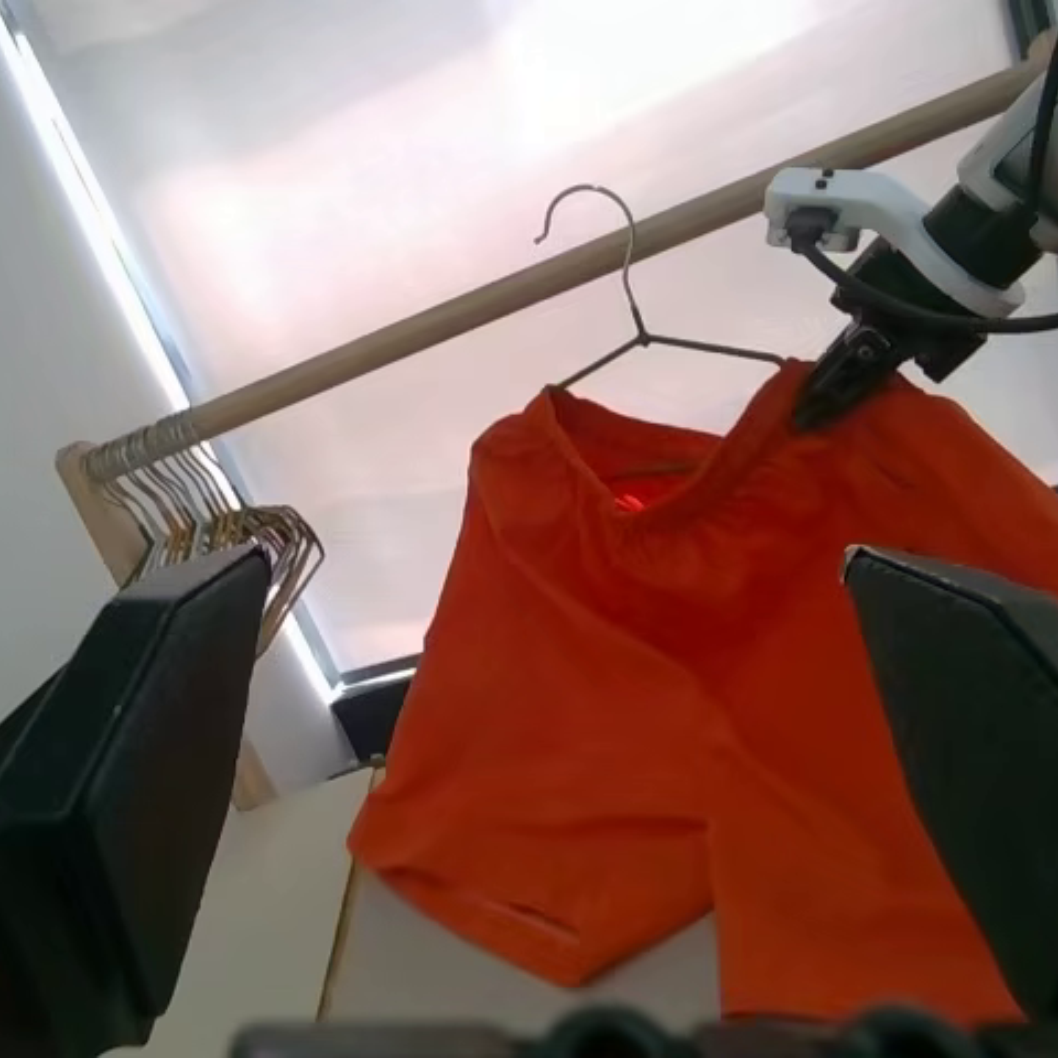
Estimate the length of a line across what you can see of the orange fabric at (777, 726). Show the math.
True size ≈ 25.7 cm
Edge pixels: (718, 913), (882, 396)
Size in the image = √((882 - 718)² + (913 - 396)²) = 542 px
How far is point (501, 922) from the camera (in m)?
0.45
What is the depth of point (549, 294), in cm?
66.4
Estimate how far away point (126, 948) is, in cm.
6.8
